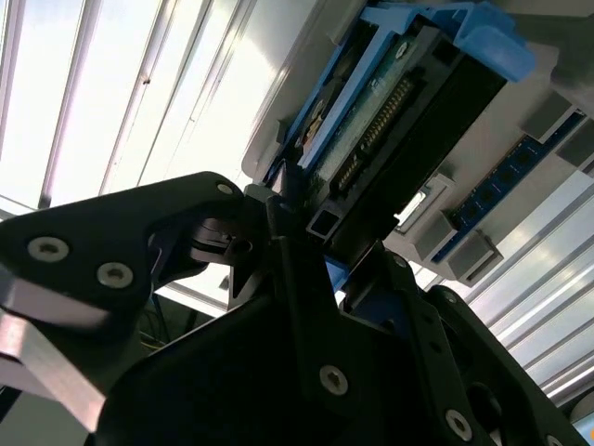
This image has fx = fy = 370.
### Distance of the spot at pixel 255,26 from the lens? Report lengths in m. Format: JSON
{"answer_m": 0.221}

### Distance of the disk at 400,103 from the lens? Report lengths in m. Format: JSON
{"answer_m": 0.102}

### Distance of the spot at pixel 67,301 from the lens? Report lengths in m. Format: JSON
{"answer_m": 0.062}

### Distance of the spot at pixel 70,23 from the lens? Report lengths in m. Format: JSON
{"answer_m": 0.222}

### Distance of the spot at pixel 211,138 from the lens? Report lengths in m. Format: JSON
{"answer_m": 0.260}

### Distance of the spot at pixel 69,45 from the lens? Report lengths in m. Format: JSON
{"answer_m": 0.228}

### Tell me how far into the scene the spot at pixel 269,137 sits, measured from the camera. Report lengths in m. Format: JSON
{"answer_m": 0.248}

